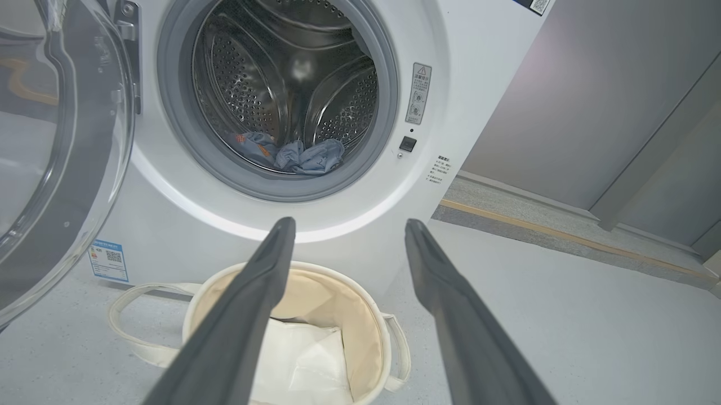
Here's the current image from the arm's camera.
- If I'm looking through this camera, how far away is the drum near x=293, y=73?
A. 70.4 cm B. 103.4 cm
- A
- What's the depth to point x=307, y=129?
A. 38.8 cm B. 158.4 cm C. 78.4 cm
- C
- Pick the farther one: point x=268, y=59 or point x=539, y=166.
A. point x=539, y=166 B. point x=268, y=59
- A
